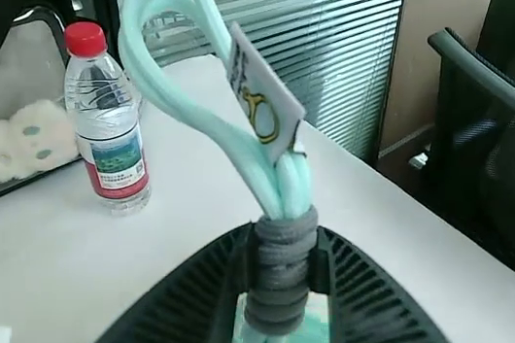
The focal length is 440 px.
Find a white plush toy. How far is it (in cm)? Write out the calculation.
Location: (24, 145)
Edges: (12, 116), (40, 171)
Size in pixels = √((40 − 12)² + (171 − 116)²) = 62 px
Actual size ≈ 6.6 cm
Depth = focal length × actual size / size in pixels = 440 × 6.6 / 62 = 46.8 cm
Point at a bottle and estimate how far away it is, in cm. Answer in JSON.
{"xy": [102, 101], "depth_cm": 41.2}
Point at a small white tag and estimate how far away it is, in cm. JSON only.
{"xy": [275, 113], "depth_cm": 11.7}
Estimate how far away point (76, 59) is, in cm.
38.7
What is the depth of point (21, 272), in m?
0.448
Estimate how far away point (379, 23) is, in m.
1.168
